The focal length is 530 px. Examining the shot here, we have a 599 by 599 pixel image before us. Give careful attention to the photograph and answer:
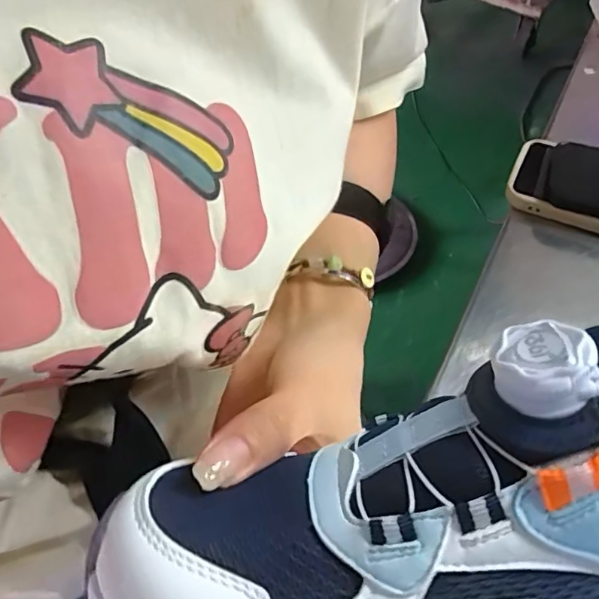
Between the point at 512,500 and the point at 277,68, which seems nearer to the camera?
the point at 512,500

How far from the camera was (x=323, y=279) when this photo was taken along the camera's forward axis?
274mm

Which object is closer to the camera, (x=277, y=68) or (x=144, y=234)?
(x=144, y=234)

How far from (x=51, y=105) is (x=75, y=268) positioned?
0.127ft

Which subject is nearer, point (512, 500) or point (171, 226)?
point (512, 500)

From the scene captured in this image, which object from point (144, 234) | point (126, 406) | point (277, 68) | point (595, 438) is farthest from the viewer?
point (126, 406)

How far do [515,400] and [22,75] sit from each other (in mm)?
144

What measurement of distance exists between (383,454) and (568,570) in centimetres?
5.7

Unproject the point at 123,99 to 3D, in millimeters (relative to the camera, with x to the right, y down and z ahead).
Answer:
(-43, -52, 146)

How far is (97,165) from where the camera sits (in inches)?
5.61

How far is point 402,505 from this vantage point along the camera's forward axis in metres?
0.14

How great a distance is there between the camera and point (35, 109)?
0.441ft

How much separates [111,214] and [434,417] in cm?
10.4

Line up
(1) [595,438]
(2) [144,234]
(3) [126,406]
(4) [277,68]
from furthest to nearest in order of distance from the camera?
(3) [126,406], (4) [277,68], (2) [144,234], (1) [595,438]

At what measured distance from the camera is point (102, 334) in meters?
0.15

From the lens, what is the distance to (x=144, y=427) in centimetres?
26.1

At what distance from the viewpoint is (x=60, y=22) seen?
0.447 ft

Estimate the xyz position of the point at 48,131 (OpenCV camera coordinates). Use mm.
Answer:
(-56, -40, 136)

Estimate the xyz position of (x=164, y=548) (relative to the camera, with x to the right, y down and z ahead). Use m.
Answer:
(-0.033, 0.065, 0.149)

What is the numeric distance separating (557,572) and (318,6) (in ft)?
0.61

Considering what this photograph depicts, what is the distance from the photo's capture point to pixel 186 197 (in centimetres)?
15.7

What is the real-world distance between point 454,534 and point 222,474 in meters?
0.07

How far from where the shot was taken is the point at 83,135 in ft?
0.46
